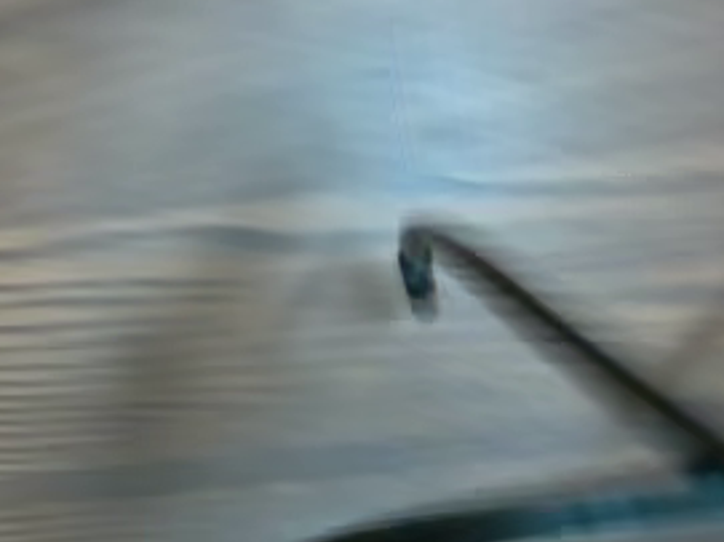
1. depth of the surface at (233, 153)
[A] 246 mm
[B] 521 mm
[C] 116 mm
A
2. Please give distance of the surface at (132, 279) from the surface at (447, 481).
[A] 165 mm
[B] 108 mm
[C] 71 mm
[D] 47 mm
B
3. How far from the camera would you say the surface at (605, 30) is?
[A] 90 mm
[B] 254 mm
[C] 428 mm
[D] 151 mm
B
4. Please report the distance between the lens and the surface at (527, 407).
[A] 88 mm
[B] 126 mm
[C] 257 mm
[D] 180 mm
C
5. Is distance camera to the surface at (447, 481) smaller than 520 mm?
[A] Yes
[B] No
A
